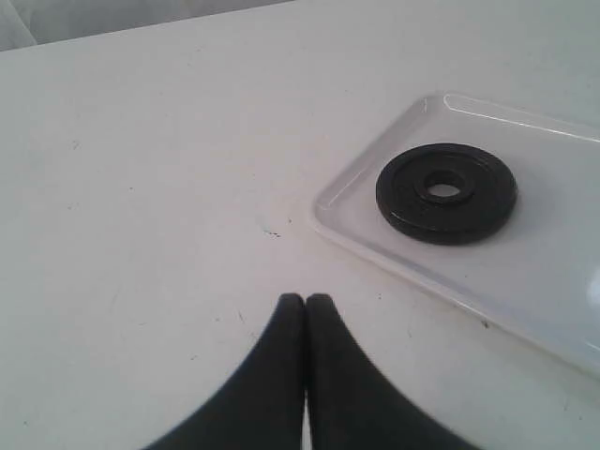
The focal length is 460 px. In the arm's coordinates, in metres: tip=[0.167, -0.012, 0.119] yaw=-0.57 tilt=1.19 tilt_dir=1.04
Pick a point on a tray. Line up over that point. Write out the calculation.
Tray: at (530, 268)
Where the gripper would land: below the picture
Error right in the picture ≈ 0.121 m
Error up in the picture ≈ 0.108 m
Picture right, in the arm's axes = (cos(yaw), sin(yaw)) = (cos(-0.57), sin(-0.57)) = (0.842, -0.540)
Picture up, in the arm's axes = (-sin(yaw), cos(yaw)) = (0.540, 0.842)
Move = error right × picture right + error up × picture up = 0.121 × (0.842, -0.540) + 0.108 × (0.540, 0.842) = (0.160, 0.026) m
New position = tip + move = (0.167, -0.012) + (0.160, 0.026) = (0.327, 0.014) m
Distance to move = √(0.160² + 0.026²) = 0.162 m
Lined up before moving (within 0.02 m)? 0.162 ≥ 0.02, so no
